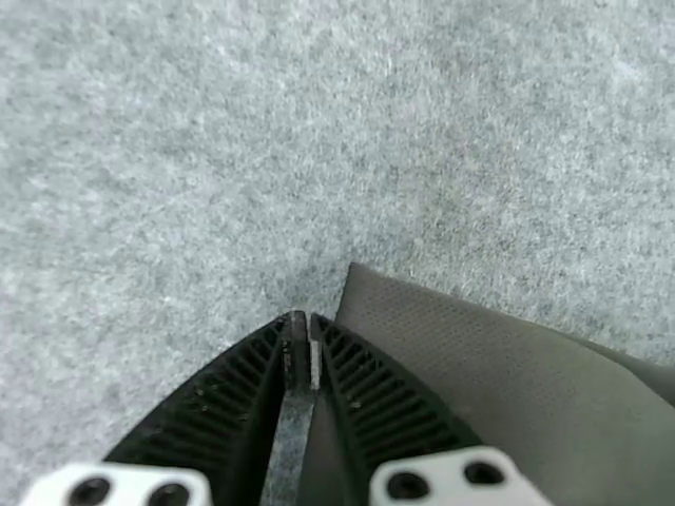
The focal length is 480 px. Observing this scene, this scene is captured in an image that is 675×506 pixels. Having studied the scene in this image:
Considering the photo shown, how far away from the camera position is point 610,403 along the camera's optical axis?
6.26 inches

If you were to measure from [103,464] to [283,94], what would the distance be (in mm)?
107

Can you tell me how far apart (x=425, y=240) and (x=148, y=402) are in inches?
3.77

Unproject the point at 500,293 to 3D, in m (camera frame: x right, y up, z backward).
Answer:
(0.060, -0.016, -0.165)

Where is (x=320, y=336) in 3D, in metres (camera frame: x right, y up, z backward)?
(-0.001, -0.022, -0.120)

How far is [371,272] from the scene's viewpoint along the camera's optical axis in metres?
0.150

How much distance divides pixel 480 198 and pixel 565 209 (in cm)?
3.5

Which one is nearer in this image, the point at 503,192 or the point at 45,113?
the point at 45,113

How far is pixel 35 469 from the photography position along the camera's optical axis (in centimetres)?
12.1

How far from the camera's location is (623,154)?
0.180 meters

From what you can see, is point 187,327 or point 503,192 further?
point 503,192

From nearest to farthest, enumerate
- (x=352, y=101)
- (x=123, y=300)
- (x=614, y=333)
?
1. (x=123, y=300)
2. (x=352, y=101)
3. (x=614, y=333)

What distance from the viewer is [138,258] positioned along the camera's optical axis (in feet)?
0.425

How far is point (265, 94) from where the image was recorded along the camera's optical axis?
14.3 cm

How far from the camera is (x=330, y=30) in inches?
5.87

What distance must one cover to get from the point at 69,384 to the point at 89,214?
44 mm

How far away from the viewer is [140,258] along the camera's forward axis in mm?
130

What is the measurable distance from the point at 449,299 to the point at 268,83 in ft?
0.284

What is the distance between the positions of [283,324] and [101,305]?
0.155 feet

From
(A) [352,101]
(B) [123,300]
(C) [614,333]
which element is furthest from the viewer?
(C) [614,333]

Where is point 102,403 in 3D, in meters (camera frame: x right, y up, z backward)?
(-0.057, -0.040, -0.124)

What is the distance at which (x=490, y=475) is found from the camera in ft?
0.250

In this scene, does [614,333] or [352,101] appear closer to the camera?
[352,101]
